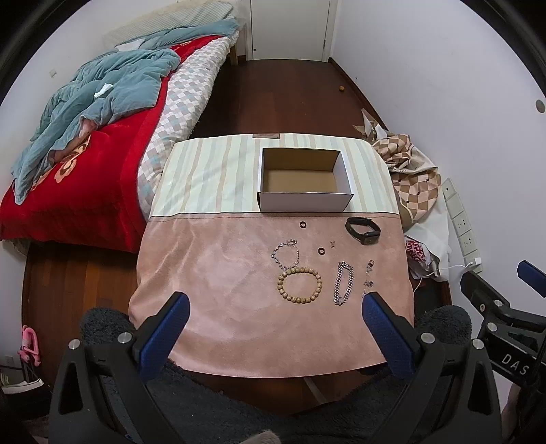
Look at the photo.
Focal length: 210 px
Looking through the camera, the surface at <189, 135> is about 23.6 in away.
The distance from the camera to the surface at <257, 242> comes out to 15.7 in.
The camera sees the surface at <230, 338> at a depth of 12.7 in.
